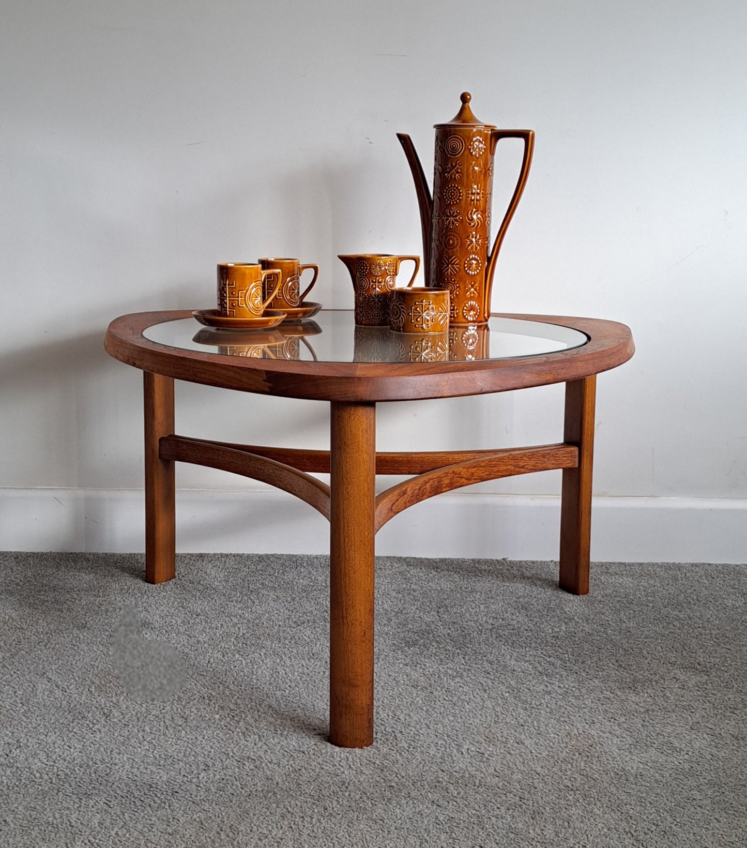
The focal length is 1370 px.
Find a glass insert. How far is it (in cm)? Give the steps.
Position in the image: (369, 340)
Edge pixels: (142, 333), (587, 340)
Size in pixels = sqrt((587 - 142)**2 + (340 - 333)**2) = 445 px
True size ~ 59.8 cm
Depth = focal length * true size / size in pixels = 1370 * 59.8 / 445 = 184.1 cm
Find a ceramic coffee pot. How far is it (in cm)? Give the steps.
Position in the image: (463, 210)
Edge pixels: (459, 322), (468, 91)
Size in pixels = sqrt((468 - 459)**2 + (322 - 91)**2) = 231 px
True size ~ 33.3 cm
Depth = focal length * true size / size in pixels = 1370 * 33.3 / 231 = 197.5 cm
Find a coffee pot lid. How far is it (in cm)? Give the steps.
Position in the image: (463, 115)
Edge pixels: (436, 128), (471, 111)
Size in pixels = sqrt((471 - 436)**2 + (128 - 111)**2) = 39 px
True size ~ 5.7 cm
Depth = focal length * true size / size in pixels = 1370 * 5.7 / 39 = 200.2 cm
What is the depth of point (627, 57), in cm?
221.0
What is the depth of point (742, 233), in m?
2.27
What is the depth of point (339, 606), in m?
1.72
